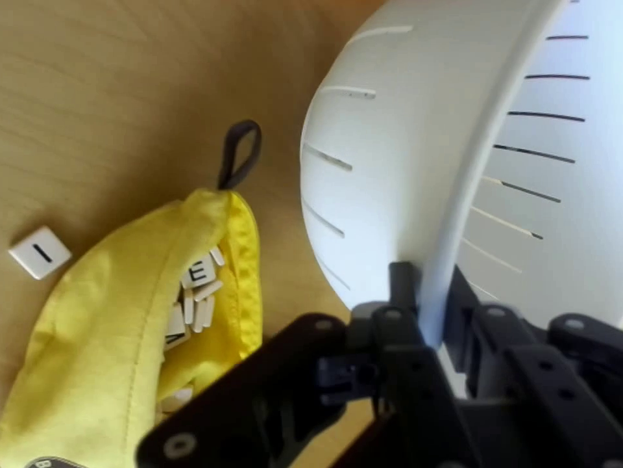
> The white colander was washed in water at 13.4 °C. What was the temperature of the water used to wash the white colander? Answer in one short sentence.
The water was at 13.4 °C.
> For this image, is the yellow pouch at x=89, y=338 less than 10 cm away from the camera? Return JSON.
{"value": false}
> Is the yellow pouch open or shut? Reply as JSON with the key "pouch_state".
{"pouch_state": "open"}
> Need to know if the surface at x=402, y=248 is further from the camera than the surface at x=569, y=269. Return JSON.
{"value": false}
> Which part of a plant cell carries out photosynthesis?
The chloroplast
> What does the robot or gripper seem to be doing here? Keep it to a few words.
Gripping a colander by its rim
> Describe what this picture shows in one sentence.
A black gripper holds the rim of a white slotted colander over a wooden surface, beside a yellow pouch of letter tiles and one loose tile.
